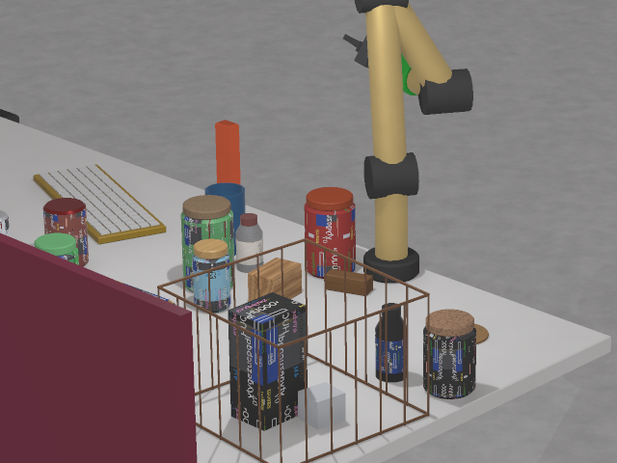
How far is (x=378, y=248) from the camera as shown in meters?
4.216

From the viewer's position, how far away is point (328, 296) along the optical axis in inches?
163.82

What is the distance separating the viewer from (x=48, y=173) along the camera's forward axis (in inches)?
184.81

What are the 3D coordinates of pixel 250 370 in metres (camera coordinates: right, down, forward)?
(-0.087, 0.208, 3.678)

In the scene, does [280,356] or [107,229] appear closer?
[280,356]

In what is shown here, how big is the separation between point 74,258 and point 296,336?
53.7cm

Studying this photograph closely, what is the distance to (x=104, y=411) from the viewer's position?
3441mm

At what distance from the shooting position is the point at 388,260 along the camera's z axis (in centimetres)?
421.1

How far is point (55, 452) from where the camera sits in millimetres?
3557

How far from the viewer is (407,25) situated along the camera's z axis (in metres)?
4.133

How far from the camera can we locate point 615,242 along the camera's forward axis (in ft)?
20.560

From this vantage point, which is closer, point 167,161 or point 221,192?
point 221,192

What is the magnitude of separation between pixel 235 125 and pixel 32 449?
7.355 feet

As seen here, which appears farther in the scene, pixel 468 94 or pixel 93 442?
pixel 468 94

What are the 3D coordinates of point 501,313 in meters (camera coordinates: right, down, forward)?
(0.320, 0.136, 4.083)

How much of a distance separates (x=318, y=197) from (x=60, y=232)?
452mm

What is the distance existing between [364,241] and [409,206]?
26.8 cm
